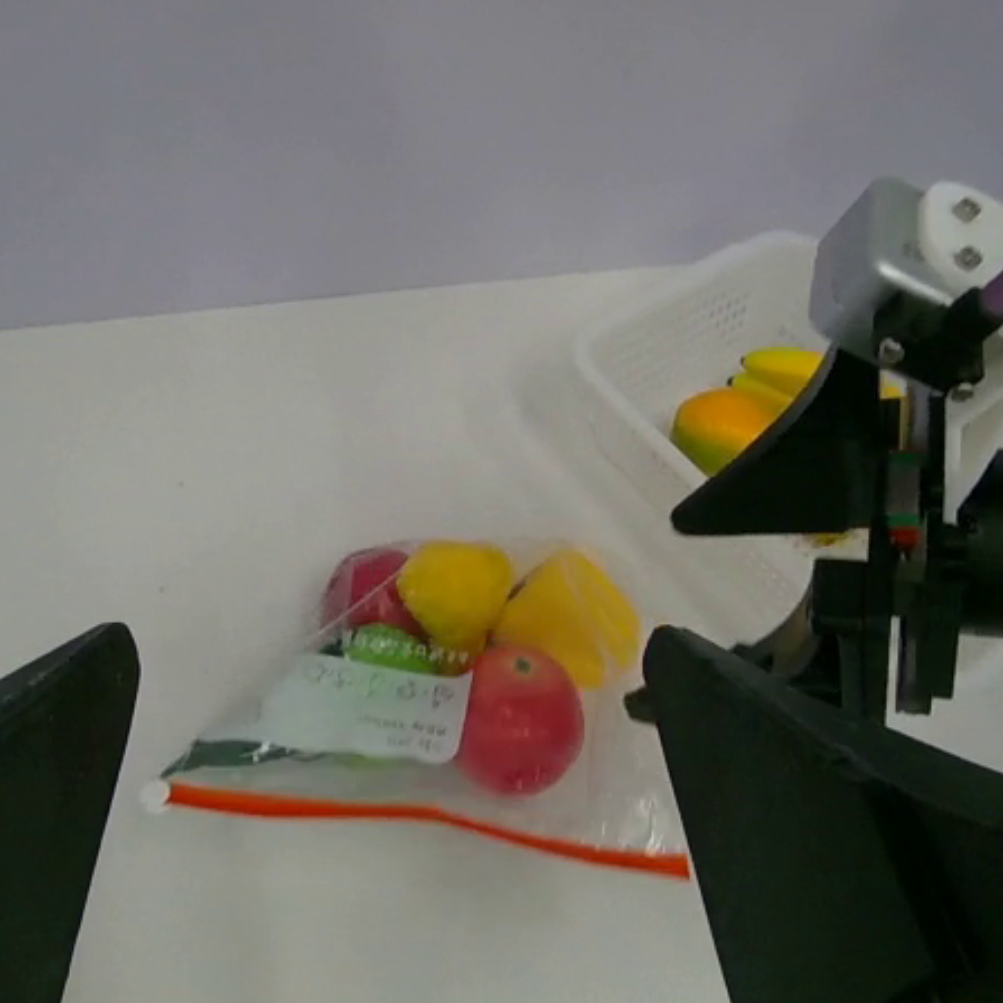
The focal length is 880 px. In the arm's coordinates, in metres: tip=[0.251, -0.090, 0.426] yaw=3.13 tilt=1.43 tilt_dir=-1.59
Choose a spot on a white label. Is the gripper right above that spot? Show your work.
White label: at (361, 706)
Where the gripper would land: (357, 961)
Error right in the picture ≈ -0.003 m
Error up in the picture ≈ 0.117 m
Picture right, in the arm's axes = (cos(yaw), sin(yaw)) = (cos(3.13), sin(3.13)) = (-1.000, 0.012)
Picture up, in the arm's axes = (-sin(yaw), cos(yaw)) = (-0.012, -1.000)
Move = error right * picture right + error up * picture up = -0.003 * (-1.000, 0.012) + 0.117 * (-0.012, -1.000) = (0.002, -0.117) m
New position = tip + move = (0.251, -0.090) + (0.002, -0.117) = (0.253, -0.207) m
Length of the move = sqrt(0.002^2 + (-0.117)^2) = 0.117 m
Lined up (within 0.02 m)? 0.117 >= 0.02, so no
